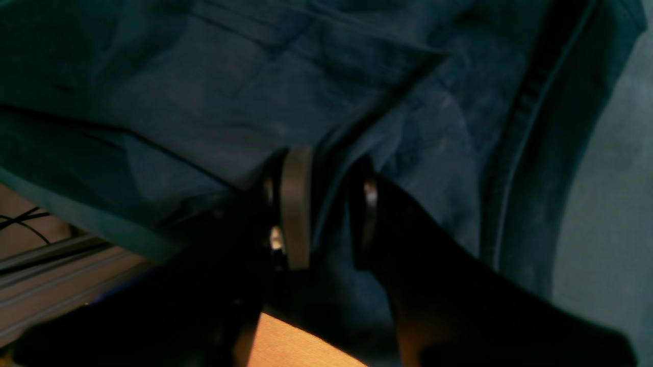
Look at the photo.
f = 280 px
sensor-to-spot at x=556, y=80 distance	10.9cm.
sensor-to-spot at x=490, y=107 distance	11.0cm.
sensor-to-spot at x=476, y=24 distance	11.3cm.
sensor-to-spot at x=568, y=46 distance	10.7cm.
